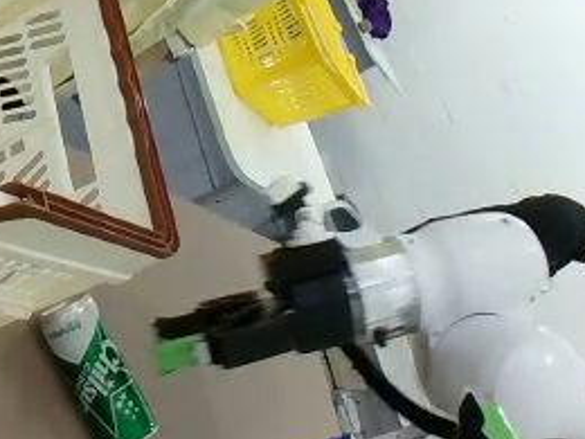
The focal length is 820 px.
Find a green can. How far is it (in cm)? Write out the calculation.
Position in the image: (118, 413)
Endpoints: (73, 386), (124, 361)
Span in the image = sqrt((124 - 73)^2 + (386 - 361)^2) = 57 px
Real span: about 4.9 cm
Depth = focal length * real span / span in the image = 820 * 4.9 / 57 = 70.5 cm
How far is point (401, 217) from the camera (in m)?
4.303
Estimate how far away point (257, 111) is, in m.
1.633
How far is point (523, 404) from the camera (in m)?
0.573
